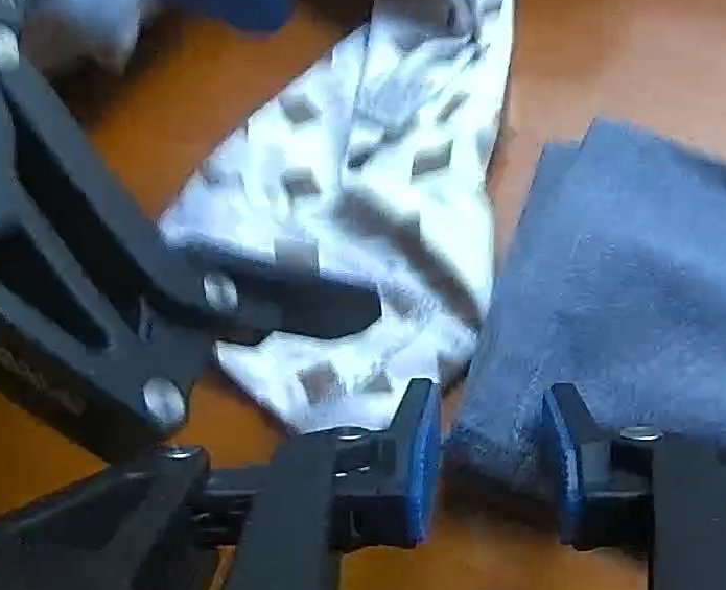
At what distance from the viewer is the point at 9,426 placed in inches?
8.83

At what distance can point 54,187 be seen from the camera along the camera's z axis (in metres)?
0.13

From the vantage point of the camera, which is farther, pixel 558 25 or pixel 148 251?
pixel 558 25

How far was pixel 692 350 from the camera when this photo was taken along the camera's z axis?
15.2 centimetres

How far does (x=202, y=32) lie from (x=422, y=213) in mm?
171

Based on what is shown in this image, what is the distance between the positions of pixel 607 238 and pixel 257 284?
0.249 feet

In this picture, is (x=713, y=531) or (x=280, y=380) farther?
(x=280, y=380)

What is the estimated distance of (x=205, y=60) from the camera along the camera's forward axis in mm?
303

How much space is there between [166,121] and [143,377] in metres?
0.18

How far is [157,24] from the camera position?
33.0 centimetres

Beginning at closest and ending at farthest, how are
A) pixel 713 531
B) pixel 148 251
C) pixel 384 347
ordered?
pixel 713 531
pixel 148 251
pixel 384 347

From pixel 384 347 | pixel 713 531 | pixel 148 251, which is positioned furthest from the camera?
pixel 384 347

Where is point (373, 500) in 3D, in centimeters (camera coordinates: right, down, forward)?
(0.1, 2.6, 9.6)

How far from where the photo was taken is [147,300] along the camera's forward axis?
0.436 feet

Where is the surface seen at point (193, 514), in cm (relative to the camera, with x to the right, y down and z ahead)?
(-2.1, 2.7, 9.1)

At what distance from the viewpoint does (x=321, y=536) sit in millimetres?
78

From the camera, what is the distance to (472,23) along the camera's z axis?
9.38 inches

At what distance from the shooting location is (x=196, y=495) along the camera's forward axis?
0.09m

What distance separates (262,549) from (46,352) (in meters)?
0.06

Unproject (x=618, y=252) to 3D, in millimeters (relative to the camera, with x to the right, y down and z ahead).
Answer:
(55, -9, 161)

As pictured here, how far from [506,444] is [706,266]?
0.190ft

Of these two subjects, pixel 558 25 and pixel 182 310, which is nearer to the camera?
pixel 182 310

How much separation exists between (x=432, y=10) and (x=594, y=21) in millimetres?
56
